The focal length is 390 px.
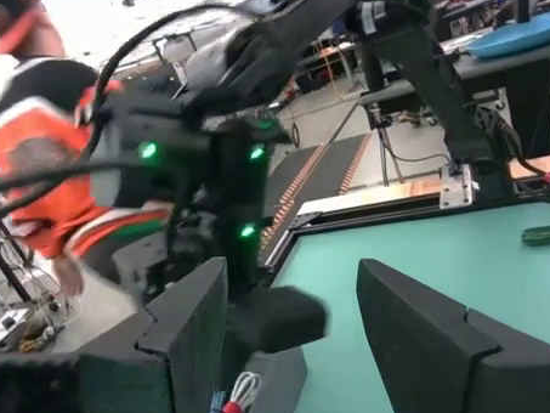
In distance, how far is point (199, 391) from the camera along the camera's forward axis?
0.076m

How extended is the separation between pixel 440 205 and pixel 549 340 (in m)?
0.310

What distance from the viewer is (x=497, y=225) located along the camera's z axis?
626 millimetres

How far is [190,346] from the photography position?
0.222 ft

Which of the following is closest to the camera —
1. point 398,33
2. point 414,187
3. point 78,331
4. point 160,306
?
point 160,306

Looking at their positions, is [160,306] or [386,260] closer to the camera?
[160,306]

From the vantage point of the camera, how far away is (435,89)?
0.471 m

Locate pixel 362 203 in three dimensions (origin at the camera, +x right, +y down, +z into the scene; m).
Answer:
(0.184, -0.006, 0.842)

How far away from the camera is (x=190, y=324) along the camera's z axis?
6.7cm

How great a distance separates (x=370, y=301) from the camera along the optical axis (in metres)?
0.097

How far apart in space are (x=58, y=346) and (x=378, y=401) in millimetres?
2585

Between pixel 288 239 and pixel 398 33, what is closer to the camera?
pixel 398 33

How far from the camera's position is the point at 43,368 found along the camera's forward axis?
3.4cm

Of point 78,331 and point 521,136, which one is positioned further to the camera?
point 78,331

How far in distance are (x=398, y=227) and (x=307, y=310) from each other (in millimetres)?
464

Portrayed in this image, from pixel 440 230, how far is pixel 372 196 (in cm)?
20.5

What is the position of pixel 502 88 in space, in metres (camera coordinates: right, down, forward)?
(0.526, -0.275, 0.928)

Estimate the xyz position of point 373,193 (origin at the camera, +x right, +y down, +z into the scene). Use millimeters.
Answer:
(213, -28, 865)

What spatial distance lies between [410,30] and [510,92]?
0.660 m

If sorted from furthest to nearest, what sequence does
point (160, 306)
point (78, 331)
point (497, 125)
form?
point (78, 331) → point (497, 125) → point (160, 306)

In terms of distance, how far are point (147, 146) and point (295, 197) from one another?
2636mm

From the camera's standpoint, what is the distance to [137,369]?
46 mm

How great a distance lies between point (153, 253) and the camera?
0.818 ft
